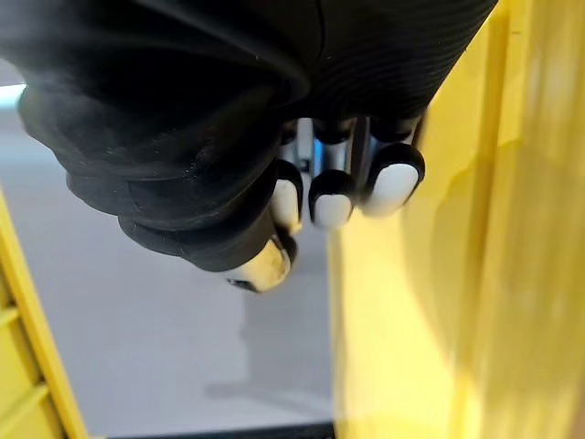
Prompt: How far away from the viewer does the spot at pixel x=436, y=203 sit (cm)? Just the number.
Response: 15.2

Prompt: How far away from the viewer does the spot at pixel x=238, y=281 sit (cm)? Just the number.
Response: 11.5

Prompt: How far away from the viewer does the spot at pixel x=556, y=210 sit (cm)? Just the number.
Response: 10.7

